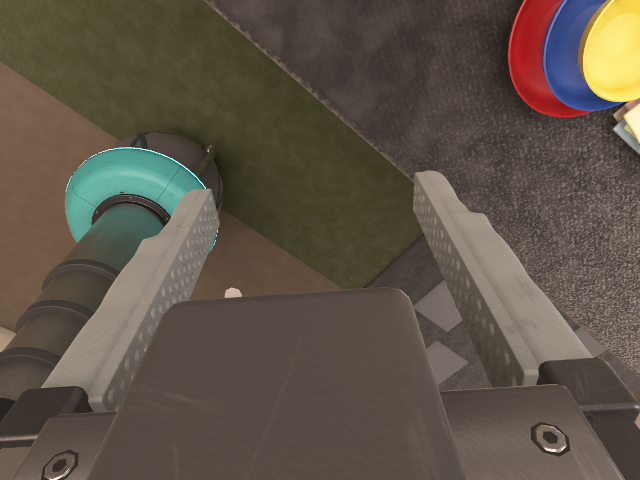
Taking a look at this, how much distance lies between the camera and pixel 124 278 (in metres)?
0.113

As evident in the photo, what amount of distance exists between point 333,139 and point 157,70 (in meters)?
0.545

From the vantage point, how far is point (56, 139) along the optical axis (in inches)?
49.18

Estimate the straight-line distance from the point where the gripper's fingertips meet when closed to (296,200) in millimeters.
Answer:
1229

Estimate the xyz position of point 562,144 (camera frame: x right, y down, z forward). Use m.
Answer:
(0.346, -0.136, 0.582)

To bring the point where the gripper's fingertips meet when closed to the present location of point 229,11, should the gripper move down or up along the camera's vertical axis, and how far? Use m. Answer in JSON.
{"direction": "up", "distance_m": 0.250}

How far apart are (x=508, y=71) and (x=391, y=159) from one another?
18.3 centimetres

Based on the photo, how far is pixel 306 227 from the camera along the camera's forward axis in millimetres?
1444

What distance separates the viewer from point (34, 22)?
1083mm

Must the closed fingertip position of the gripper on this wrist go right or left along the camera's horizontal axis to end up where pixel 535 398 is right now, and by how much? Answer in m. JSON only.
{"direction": "right", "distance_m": 0.034}

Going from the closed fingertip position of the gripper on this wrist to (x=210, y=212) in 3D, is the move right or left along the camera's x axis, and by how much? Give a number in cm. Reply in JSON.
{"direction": "left", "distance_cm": 4.1}

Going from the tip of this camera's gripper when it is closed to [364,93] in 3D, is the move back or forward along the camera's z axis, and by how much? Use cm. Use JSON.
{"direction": "forward", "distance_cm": 36.4}

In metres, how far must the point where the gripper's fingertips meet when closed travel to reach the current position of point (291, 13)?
0.402

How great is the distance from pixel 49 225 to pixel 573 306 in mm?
1541

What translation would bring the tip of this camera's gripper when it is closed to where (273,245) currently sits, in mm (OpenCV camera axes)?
(-166, 37, 1315)

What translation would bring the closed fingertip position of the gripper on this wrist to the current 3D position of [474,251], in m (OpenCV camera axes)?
(0.044, 0.020, -0.057)

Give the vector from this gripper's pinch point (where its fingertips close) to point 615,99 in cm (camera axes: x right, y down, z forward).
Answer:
(30.7, -12.8, 25.4)

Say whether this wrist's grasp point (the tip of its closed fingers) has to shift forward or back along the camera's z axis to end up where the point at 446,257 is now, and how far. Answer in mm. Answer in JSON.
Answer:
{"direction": "back", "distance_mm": 46}

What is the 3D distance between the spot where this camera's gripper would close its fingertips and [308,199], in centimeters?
122.8

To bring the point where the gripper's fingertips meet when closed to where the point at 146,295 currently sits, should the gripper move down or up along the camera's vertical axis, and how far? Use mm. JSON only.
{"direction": "down", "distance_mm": 31}
